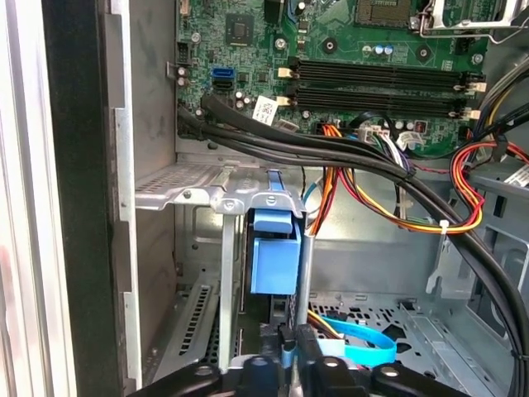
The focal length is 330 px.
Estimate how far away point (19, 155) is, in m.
0.120
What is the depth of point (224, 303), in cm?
15.8
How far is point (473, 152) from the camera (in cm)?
26.3
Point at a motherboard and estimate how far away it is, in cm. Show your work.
Pixel: (331, 59)
Edge pixels: (177, 32), (483, 88)
Size in the image = √((483 - 177)² + (88 - 32)²) = 311 px
Physical size ≈ 24.0 cm
Distance from the camera = focal length · physical size / size in the image = 330 · 24.0 / 311 = 25.5 cm
